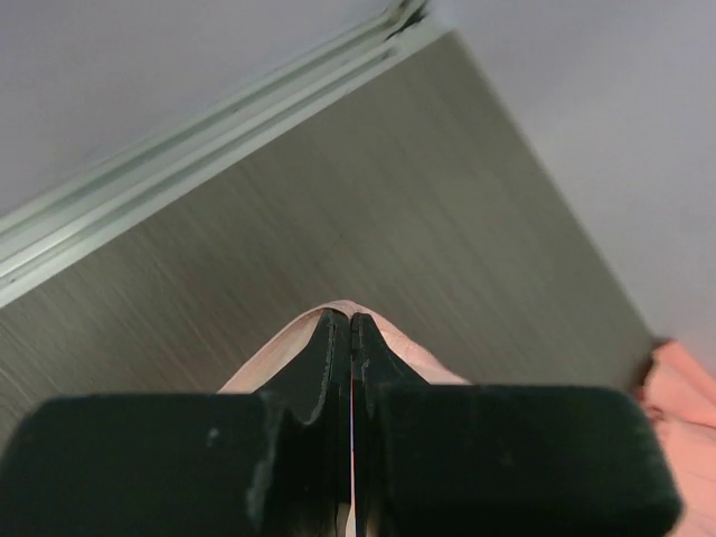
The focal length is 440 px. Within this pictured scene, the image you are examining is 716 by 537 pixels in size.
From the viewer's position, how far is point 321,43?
1.581 feet

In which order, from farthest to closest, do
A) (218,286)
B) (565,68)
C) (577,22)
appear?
(565,68), (577,22), (218,286)

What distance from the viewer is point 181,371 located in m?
0.362

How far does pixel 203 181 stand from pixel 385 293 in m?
0.201

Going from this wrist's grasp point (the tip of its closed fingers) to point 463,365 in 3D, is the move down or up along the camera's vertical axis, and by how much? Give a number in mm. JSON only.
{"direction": "down", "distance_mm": 81}

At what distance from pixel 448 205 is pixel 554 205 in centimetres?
15.5

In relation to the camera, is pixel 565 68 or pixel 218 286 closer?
pixel 218 286

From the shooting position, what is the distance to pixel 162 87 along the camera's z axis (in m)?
0.376

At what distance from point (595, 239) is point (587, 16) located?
26.3cm

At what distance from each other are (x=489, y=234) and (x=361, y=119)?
19.0 cm

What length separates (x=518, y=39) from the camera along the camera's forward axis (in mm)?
479

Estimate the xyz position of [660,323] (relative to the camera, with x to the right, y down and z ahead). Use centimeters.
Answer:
(39.2, 6.9, 56.5)

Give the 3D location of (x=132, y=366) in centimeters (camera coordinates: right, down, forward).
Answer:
(-18.1, 7.6, 34.9)

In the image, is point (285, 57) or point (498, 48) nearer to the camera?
point (285, 57)

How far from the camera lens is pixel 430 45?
0.508 m

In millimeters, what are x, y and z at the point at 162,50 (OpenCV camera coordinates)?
(-160, -180, 356)

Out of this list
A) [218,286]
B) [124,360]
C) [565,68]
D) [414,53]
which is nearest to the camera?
[124,360]

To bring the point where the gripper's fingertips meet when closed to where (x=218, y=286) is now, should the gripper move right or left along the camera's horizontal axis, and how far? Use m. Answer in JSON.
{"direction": "left", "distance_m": 0.119}

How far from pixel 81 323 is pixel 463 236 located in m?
0.370

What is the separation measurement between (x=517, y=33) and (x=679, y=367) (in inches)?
18.08

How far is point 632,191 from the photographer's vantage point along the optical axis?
0.488 m

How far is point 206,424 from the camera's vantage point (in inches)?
1.29

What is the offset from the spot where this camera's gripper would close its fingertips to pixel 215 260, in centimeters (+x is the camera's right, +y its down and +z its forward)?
(-12.2, -2.8, 23.5)

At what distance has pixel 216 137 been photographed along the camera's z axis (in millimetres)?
408

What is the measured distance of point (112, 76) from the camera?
345mm

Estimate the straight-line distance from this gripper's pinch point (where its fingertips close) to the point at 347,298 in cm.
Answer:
27.6

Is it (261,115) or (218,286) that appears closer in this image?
(218,286)
